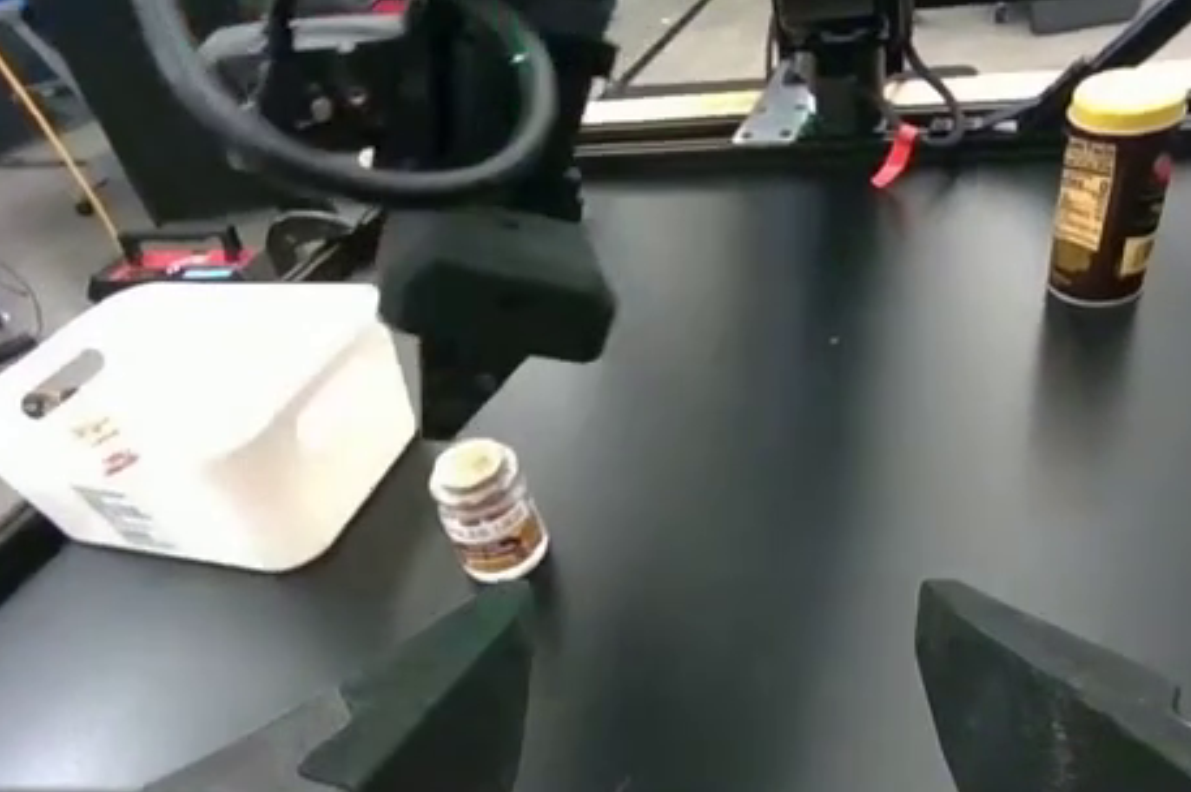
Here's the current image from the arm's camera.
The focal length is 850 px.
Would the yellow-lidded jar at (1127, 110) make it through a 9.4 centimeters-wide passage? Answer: Yes
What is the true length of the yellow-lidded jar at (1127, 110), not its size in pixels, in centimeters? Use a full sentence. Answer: Tip to tip, the yellow-lidded jar at (1127, 110) measures about 11 centimeters.
